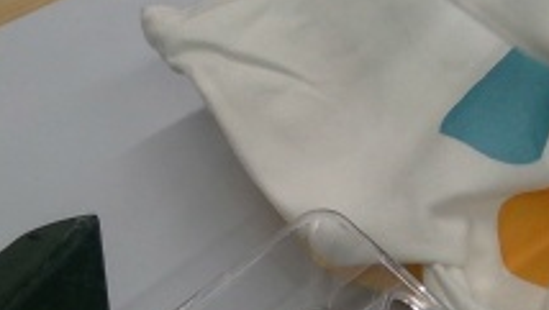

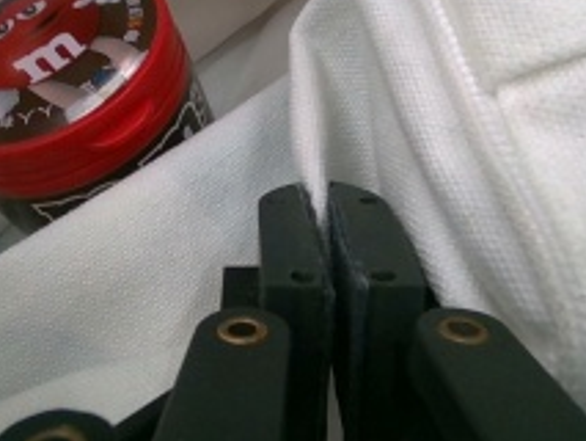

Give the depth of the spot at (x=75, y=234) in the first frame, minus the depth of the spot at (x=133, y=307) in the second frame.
-22 mm
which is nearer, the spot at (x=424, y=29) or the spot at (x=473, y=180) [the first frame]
the spot at (x=473, y=180)
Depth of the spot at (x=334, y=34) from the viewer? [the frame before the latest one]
254 mm
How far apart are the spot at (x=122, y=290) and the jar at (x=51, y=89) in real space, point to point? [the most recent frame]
50 mm
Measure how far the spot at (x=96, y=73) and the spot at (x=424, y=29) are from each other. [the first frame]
199 mm
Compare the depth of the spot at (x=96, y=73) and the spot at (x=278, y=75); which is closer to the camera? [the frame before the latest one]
the spot at (x=278, y=75)
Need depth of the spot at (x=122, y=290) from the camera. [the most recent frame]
104 mm
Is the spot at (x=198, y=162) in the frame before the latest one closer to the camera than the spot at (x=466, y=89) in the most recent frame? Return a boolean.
false
